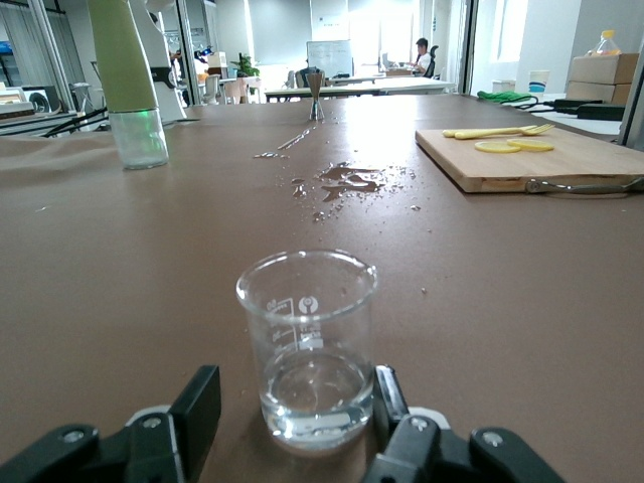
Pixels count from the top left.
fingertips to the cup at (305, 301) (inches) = 1.4
